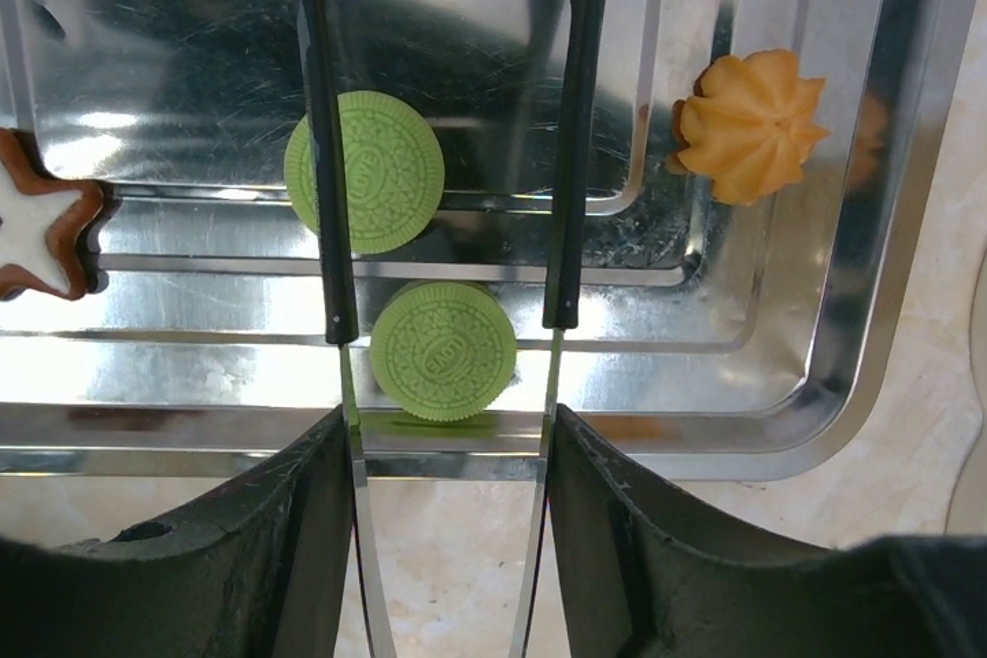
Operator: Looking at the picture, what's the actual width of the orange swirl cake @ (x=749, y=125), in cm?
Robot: 3.8
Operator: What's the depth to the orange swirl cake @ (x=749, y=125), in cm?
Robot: 16.6
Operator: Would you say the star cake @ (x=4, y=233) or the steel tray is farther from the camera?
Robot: steel tray
